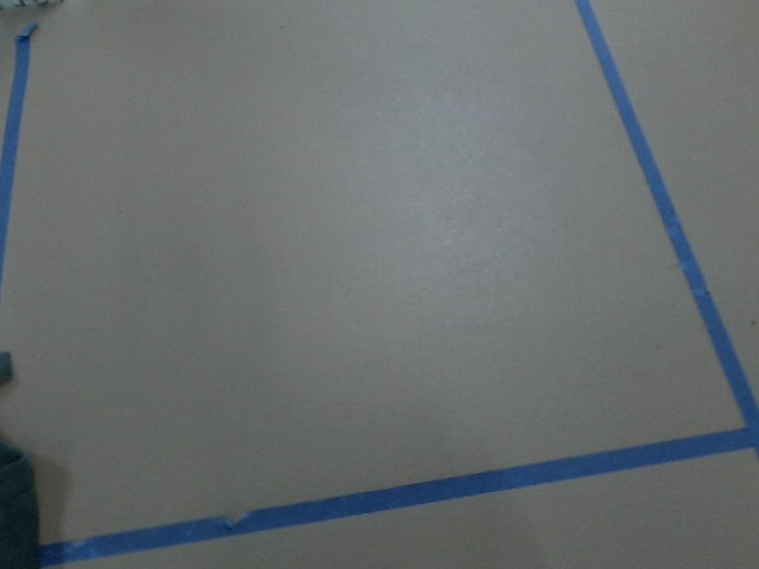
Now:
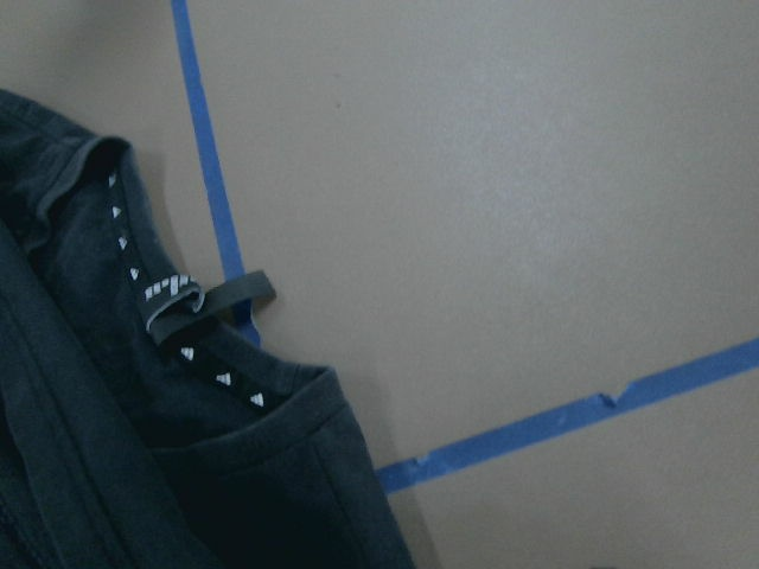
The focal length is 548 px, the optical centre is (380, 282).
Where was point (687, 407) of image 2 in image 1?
[281, 539]
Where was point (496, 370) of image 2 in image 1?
[157, 481]
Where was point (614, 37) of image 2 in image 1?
[355, 207]
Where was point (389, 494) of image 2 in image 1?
[44, 566]
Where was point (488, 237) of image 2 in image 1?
[193, 364]
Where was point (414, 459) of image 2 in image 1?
[72, 542]
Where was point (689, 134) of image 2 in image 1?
[374, 311]
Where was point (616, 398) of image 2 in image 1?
[232, 523]
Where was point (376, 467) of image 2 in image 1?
[41, 543]
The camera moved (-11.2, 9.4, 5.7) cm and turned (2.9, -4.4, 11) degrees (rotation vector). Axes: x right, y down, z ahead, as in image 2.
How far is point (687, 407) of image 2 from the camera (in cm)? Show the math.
Same point in image 1: (281, 539)
Lens distortion: small
Corrected for the turn = (281, 539) rotated by (-2.9, 4.4, -11) degrees = (376, 582)
Shift in x = 376 − 687 = -311 px
Pixels from centre = 376 − 380 = -4 px
Depth = (focal length × move right − pixels from centre × move ahead) ÷ shift = (548 × (-11.2) − (-4) × 5.7) ÷ (-311) = (-6137.6 − (-22.8)) ÷ (-311) = -6114.8 ÷ (-311) = 19.7 cm
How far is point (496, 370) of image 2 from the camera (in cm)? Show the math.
Same point in image 1: (157, 481)
Lens distortion: small
Corrected for the turn = (157, 481) rotated by (-2.9, 4.4, -11) degrees = (244, 542)
Shift in x = 244 − 496 = -252 px
Pixels from centre = 244 − 380 = -136 px
Depth = (focal length × move right − pixels from centre × move ahead) ÷ shift = (548 × (-11.2) − (-136) × 5.7) ÷ (-252) = (-6137.6 − (-775.2)) ÷ (-252) = -5362.4 ÷ (-252) = 21.3 cm
